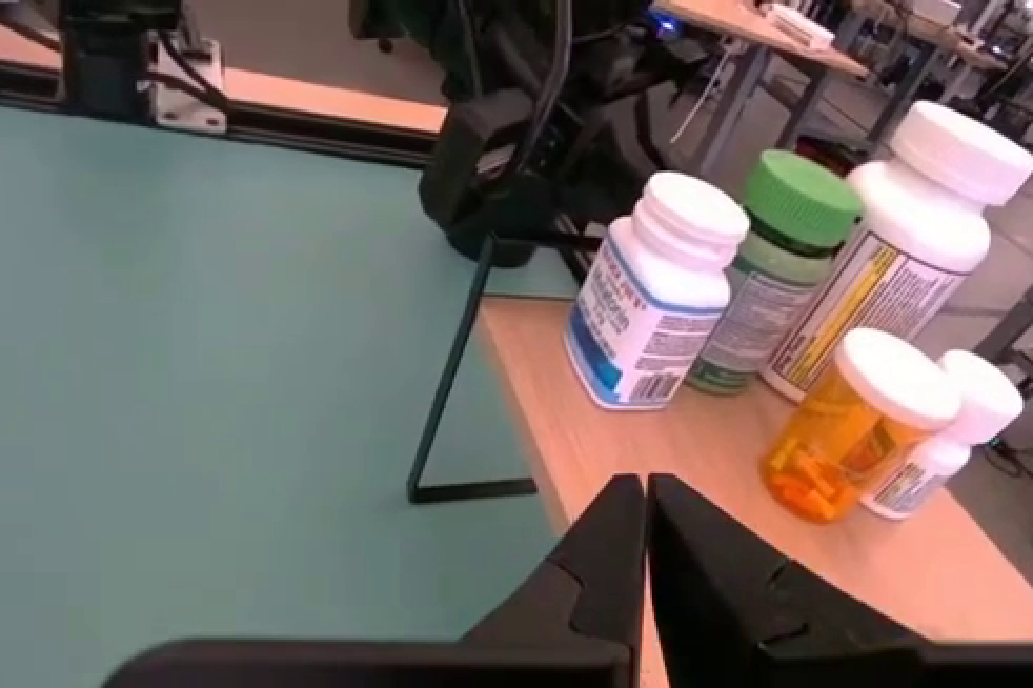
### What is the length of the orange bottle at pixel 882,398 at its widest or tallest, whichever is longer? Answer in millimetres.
76 millimetres.

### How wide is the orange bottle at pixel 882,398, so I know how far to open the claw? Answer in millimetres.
38 millimetres.

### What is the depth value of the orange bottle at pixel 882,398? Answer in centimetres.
22.5 centimetres.

